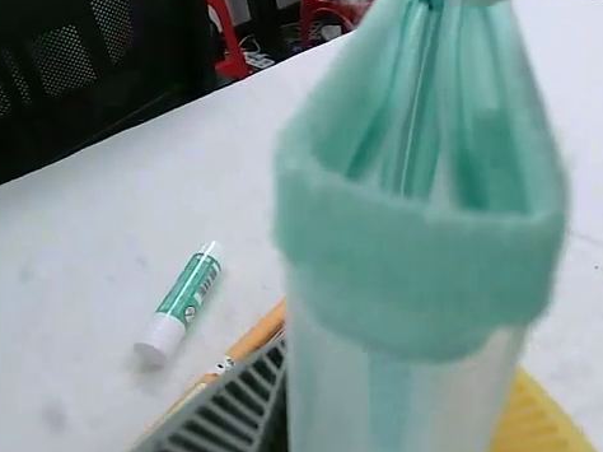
1. Looking at the picture, what's the actual width of the glue stick at 183,299?
2.1 cm
2. How long is the glue stick at 183,299 physically?
8.7 cm
